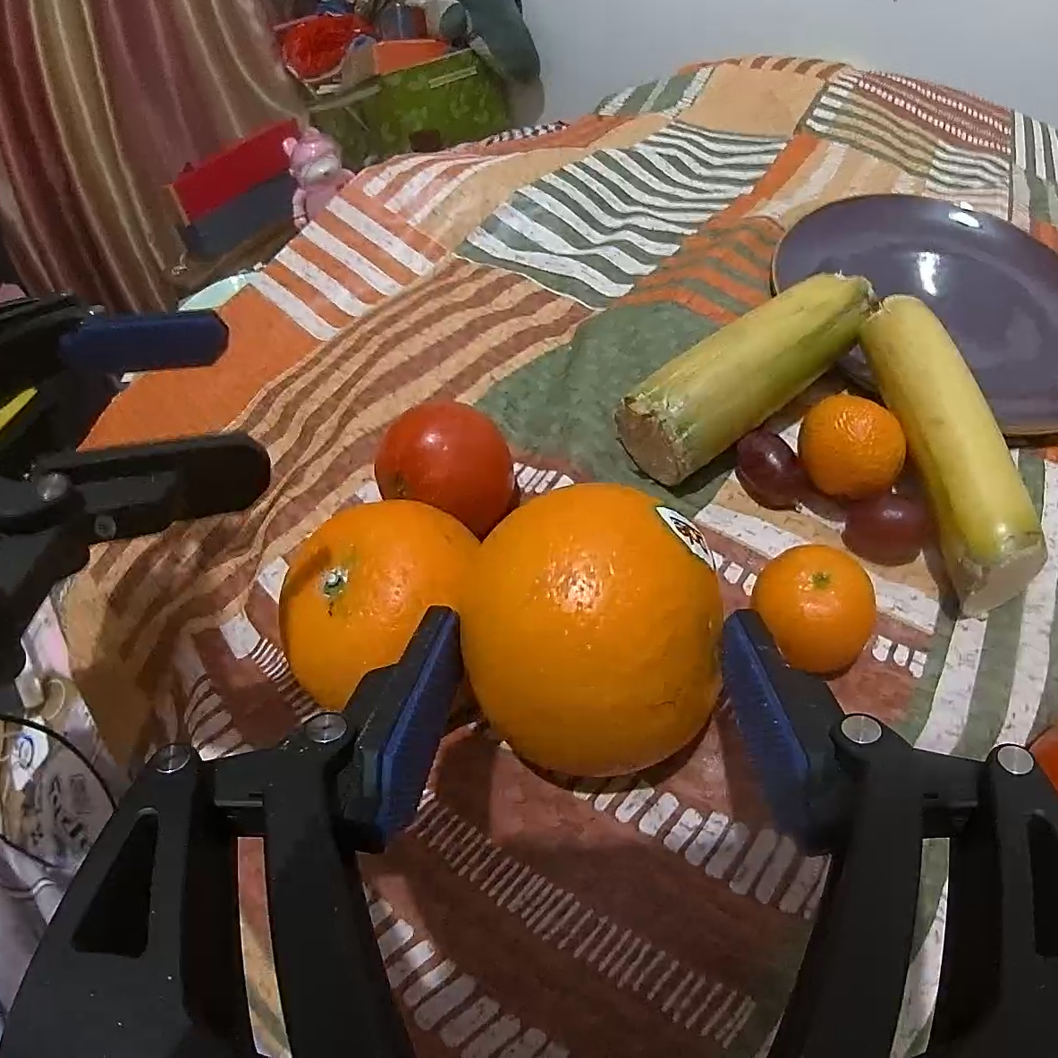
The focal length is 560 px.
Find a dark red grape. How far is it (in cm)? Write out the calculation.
Position in the image: (766, 466)
Edge pixels: (750, 433), (788, 508)
Span in the image = √((788 − 750)² + (508 − 433)²) = 84 px
Real span ≈ 2.8 cm
Distance from the camera = focal length × real span / span in the image = 560 × 2.8 / 84 = 18.7 cm
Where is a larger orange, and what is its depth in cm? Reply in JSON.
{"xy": [593, 612], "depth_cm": 10.2}
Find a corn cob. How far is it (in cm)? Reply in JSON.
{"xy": [717, 389], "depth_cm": 17.5}
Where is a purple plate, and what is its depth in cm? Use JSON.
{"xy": [1025, 321], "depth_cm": 20.8}
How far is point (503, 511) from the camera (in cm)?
17.8
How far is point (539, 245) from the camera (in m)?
0.32
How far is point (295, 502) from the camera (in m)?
0.19
